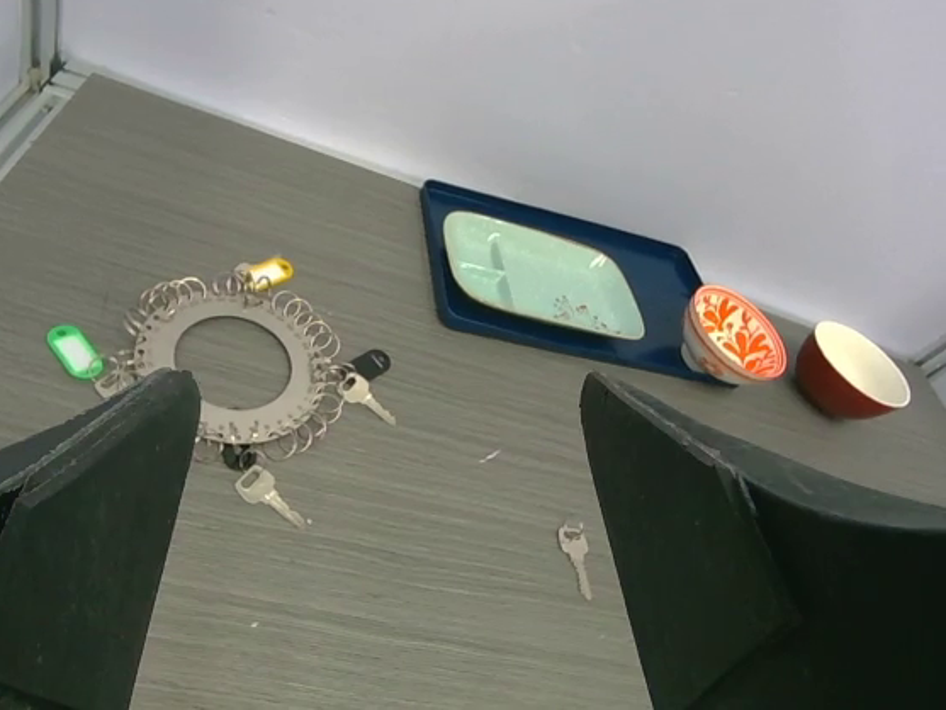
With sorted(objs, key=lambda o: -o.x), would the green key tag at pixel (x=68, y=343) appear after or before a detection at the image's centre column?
after
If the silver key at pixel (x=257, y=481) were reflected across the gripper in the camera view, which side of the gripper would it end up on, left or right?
right
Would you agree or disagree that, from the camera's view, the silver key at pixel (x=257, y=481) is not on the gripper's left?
disagree
